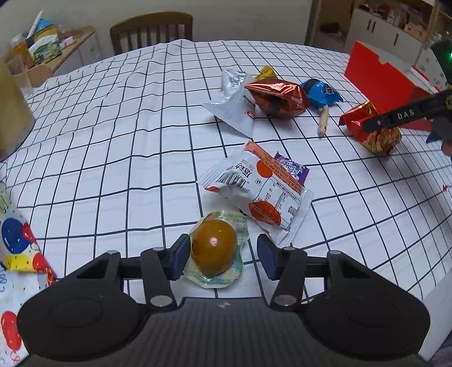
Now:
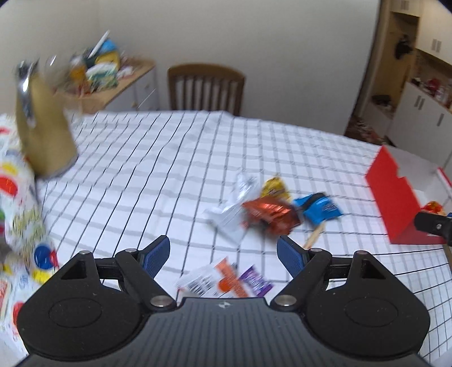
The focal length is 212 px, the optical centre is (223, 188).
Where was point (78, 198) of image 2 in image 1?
[43, 155]
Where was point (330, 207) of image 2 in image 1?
[329, 90]
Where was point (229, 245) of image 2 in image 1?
[240, 139]
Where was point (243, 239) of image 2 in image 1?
[253, 131]
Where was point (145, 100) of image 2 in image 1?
hidden
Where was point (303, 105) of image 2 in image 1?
[255, 36]
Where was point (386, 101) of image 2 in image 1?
[336, 29]
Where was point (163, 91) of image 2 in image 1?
[108, 53]
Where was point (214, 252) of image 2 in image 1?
[227, 151]
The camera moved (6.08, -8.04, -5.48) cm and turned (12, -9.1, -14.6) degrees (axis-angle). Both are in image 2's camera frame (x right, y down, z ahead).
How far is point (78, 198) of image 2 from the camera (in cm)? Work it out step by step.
Match in image 1: (43, 155)
Lens distortion: too large to triangulate
Estimated depth ~ 34.8 cm
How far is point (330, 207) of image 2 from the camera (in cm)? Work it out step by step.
Match in image 1: (329, 90)
Lens distortion: too large to triangulate
Estimated depth ~ 33.7 cm
